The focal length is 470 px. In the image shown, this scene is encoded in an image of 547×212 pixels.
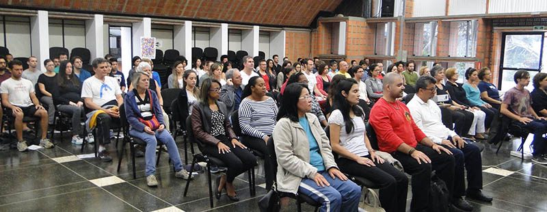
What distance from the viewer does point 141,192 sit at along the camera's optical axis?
4520 millimetres

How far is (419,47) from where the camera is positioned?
14.8 m

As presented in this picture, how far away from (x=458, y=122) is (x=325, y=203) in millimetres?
4796

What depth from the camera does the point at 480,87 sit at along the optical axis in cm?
796

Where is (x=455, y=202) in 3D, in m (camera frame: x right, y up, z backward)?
(1.63, -0.87, -4.25)

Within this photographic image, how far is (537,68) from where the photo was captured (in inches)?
503

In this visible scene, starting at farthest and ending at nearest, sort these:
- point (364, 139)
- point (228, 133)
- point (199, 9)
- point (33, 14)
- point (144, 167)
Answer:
point (199, 9) → point (33, 14) → point (144, 167) → point (228, 133) → point (364, 139)

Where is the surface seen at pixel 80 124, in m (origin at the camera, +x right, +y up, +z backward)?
(-2.72, -0.26, -6.66)

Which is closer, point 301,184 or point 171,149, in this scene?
point 301,184

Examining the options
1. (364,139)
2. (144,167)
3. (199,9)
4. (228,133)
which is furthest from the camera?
(199,9)

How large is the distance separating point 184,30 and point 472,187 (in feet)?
31.6

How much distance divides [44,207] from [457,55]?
41.0ft

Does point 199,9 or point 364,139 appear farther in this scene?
point 199,9

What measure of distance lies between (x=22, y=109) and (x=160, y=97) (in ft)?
5.94

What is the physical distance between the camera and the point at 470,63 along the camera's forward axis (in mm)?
13703

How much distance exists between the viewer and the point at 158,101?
5.24 m

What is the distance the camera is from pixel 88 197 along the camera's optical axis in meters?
4.33

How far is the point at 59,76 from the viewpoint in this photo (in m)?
6.71

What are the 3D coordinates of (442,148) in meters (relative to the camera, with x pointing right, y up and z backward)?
(1.48, -0.37, -4.12)

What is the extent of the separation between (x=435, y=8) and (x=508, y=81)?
302cm

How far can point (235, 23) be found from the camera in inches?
548

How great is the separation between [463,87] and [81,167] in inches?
231

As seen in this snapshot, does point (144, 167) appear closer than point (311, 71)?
Yes
